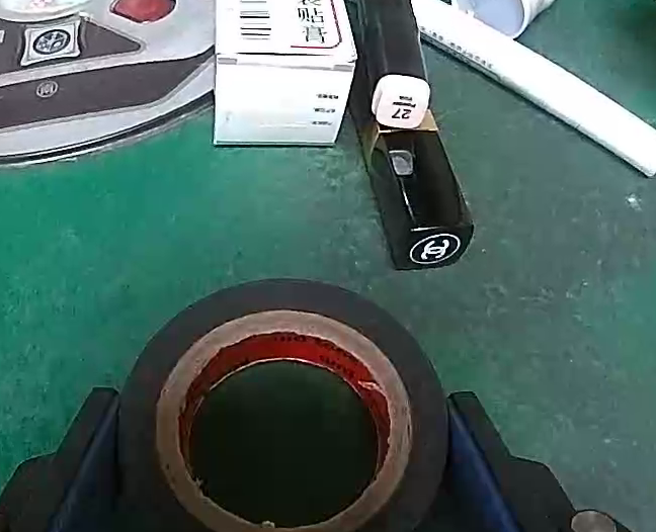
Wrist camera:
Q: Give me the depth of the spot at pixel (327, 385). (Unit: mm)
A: 135 mm.
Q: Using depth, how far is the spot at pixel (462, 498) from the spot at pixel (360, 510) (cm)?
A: 1.8 cm.
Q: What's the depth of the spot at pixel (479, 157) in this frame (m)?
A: 0.178 m.
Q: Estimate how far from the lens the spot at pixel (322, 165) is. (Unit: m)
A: 0.169 m.
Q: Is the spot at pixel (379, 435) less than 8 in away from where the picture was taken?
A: Yes.
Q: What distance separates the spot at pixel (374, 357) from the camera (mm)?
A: 115 mm.
